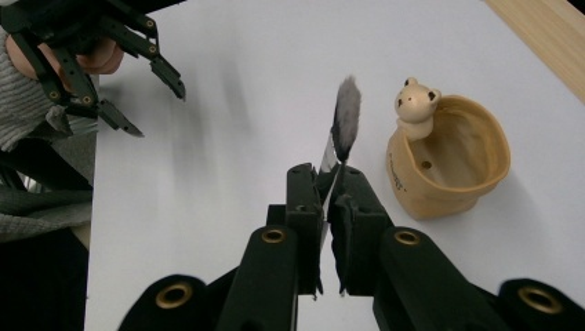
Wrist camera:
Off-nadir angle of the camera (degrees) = 28°
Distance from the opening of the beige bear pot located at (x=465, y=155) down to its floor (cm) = 7 centimeters
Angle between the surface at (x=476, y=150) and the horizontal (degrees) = 87°
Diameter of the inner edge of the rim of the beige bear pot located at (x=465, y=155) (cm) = 7 centimeters
